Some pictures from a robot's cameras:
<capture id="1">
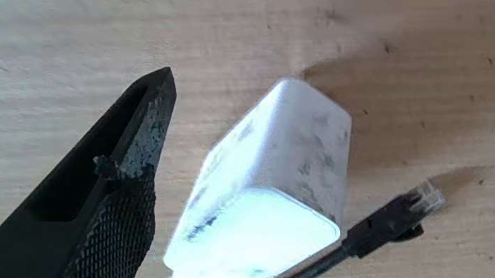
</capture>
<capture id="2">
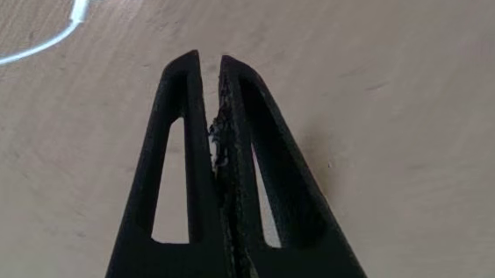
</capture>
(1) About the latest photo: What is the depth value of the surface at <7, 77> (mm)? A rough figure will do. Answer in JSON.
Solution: {"answer_mm": 316}
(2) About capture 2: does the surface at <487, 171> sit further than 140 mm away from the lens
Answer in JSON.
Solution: {"answer": true}
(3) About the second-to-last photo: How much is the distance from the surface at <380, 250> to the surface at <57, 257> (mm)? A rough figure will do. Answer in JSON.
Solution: {"answer_mm": 163}
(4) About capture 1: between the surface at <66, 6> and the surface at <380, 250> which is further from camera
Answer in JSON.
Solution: {"answer": "surface at <380, 250>"}
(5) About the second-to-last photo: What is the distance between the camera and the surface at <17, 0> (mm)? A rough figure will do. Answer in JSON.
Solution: {"answer_mm": 166}
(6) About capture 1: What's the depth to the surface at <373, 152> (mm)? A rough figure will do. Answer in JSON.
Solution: {"answer_mm": 183}
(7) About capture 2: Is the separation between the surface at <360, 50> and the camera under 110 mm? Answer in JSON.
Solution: {"answer": false}
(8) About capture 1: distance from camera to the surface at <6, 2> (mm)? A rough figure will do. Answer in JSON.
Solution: {"answer_mm": 167}
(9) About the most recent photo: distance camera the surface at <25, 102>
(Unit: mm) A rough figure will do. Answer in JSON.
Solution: {"answer_mm": 313}
